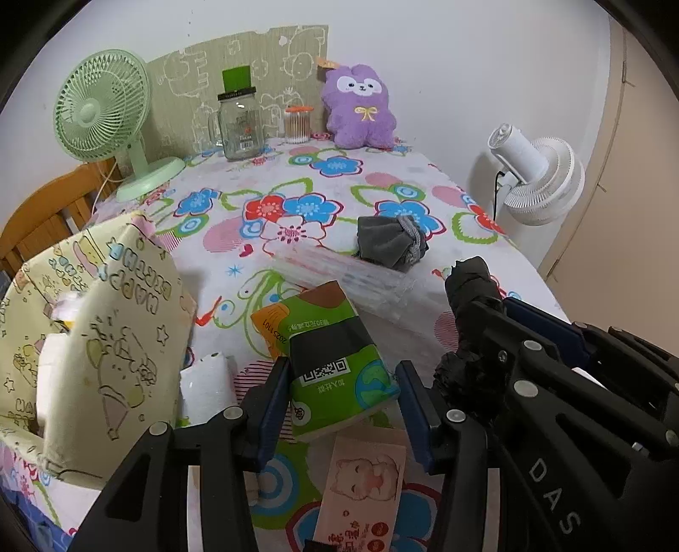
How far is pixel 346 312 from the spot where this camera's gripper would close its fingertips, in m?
0.027

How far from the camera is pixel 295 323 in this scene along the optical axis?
123 mm

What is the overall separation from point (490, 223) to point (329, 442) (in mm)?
304

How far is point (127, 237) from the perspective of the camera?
0.106 metres

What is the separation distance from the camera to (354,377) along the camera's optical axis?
4.41 inches

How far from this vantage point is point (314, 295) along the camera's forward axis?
5.36 inches

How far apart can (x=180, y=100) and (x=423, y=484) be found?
2.423 ft

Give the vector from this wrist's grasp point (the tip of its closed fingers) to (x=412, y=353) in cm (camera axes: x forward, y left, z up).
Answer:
(4.2, -4.8, -0.4)

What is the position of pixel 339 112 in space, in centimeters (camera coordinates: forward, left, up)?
(40.6, 0.6, 34.9)

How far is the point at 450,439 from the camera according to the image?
6.7cm

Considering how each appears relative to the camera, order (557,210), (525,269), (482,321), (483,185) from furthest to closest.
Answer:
1. (483,185)
2. (557,210)
3. (525,269)
4. (482,321)

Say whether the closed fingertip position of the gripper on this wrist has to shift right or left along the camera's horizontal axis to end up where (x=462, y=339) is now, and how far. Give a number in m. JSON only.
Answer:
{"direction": "right", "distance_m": 0.058}

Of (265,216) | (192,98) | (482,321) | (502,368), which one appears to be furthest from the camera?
(192,98)

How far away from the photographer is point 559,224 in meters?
0.858

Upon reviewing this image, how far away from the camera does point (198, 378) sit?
0.138 meters

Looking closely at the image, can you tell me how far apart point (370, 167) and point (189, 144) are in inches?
17.80

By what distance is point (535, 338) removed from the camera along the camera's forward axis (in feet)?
0.243

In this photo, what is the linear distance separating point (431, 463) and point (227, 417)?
6.4 cm

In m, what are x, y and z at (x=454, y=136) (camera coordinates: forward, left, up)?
(0.580, -0.314, 0.448)

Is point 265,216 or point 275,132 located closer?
point 265,216

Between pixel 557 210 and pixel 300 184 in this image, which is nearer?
pixel 300 184

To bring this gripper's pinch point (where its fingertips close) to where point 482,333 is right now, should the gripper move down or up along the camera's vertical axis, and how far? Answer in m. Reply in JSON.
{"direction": "up", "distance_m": 0.019}

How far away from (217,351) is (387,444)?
0.130m

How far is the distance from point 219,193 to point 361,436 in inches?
13.91

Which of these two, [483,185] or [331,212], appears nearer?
[331,212]

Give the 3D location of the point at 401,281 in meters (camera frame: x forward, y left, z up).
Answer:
(0.175, -0.041, 0.010)

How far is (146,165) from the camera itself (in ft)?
1.245
